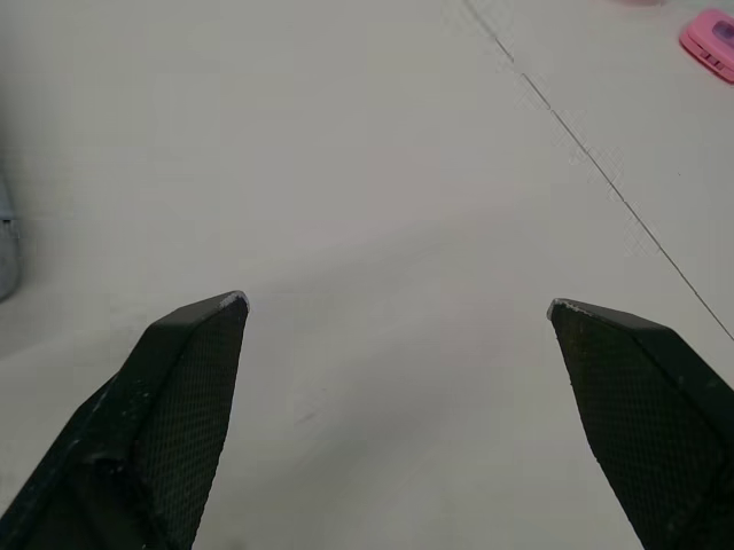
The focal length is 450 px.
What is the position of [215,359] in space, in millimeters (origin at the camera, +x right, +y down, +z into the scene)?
(-27, 14, 80)

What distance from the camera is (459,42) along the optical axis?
0.949 ft

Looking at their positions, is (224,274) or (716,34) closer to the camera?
(224,274)

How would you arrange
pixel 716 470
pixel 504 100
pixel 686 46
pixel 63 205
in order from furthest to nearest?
pixel 686 46
pixel 504 100
pixel 63 205
pixel 716 470

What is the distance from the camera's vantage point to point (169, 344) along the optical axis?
68 millimetres

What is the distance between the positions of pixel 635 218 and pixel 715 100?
0.173 meters

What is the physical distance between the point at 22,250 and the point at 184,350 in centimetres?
13.3

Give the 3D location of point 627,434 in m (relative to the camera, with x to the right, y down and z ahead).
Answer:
(0.042, 0.025, 0.073)

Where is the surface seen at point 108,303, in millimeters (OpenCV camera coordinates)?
(-92, 9, 159)

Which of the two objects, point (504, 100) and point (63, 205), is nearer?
point (63, 205)

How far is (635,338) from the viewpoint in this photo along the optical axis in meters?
0.072

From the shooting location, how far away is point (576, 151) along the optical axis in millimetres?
270

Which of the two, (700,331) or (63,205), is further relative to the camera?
(700,331)

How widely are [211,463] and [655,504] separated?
7.2cm

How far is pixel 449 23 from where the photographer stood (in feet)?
0.969

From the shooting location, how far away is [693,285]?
24.3 centimetres

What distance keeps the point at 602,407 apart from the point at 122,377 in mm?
79

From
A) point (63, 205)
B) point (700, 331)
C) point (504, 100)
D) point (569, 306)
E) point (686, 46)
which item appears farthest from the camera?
point (686, 46)

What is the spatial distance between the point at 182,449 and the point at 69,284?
0.402 feet

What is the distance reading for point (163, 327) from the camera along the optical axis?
0.072 meters

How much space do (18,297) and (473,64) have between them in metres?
0.266

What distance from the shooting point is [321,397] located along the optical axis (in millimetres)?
144

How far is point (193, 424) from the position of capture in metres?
0.070
